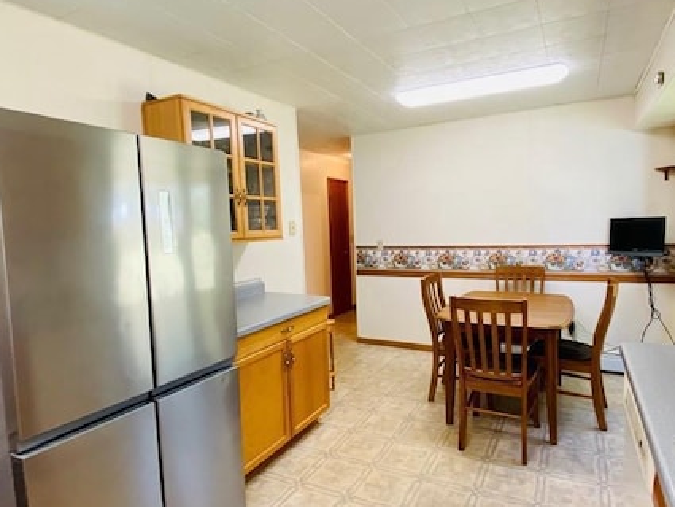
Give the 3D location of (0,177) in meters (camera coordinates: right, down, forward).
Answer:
(-0.90, -0.21, 1.25)

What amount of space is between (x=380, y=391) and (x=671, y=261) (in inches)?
105

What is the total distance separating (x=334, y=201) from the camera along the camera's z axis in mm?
6439

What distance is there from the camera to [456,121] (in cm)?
407

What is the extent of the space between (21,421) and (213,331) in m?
0.67

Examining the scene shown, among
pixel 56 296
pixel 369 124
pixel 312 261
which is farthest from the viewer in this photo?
pixel 312 261

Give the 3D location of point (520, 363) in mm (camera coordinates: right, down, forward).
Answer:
(1120, 666, 2437)

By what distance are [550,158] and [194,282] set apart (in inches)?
130

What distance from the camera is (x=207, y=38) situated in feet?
7.64

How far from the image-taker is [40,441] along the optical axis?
4.38 feet

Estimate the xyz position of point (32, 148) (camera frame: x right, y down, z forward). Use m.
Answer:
(-0.85, -0.30, 1.30)

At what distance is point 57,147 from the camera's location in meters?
1.35

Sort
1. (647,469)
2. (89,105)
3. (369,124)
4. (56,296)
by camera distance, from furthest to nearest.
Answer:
(369,124) → (89,105) → (56,296) → (647,469)

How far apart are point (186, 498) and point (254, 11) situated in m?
2.13

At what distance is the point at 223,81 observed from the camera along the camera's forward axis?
3.00m

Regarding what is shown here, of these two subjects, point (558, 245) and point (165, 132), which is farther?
point (558, 245)

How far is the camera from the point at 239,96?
10.3 feet

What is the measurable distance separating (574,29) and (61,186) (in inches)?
96.9

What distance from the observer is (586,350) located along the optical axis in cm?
269

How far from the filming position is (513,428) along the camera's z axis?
2.67 metres

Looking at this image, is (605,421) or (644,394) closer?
(644,394)

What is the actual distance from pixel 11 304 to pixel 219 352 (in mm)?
765

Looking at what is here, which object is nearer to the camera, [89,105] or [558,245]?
[89,105]
